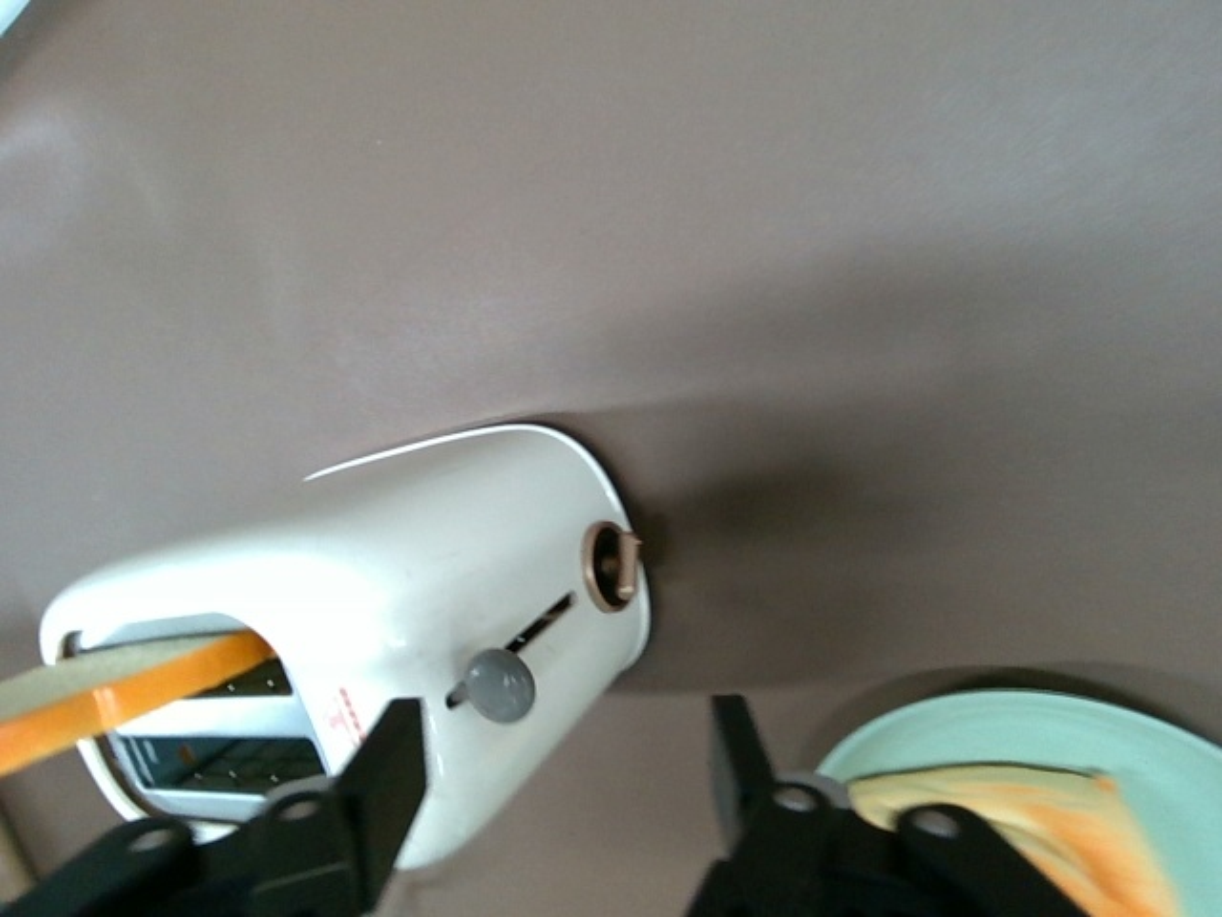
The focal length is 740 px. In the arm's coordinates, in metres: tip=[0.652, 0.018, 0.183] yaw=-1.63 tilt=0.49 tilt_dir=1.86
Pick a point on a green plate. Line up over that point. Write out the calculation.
Green plate: pixel (1169, 772)
Spot straight below the gripper: (793, 467)
Offset right in the image: about 0.150 m
Offset up in the image: about -0.104 m
Image right, in the arm's axes = (cos(yaw), sin(yaw)) = (cos(-1.63), sin(-1.63)) = (-0.059, -0.998)
Image up, in the arm's axes = (-sin(yaw), cos(yaw)) = (0.998, -0.059)
Move = offset right * image right + offset up * image up = 0.150 * (-0.059, -0.998) + (-0.104) * (0.998, -0.059) = (-0.113, -0.144) m
Target = tip + move = (0.652, 0.018) + (-0.113, -0.144) = (0.539, -0.126) m
Length of the move = sqrt((-0.113)^2 + (-0.144)^2) = 0.183 m
Already lined up (within 0.02 m)? 0.183 >= 0.02, so no
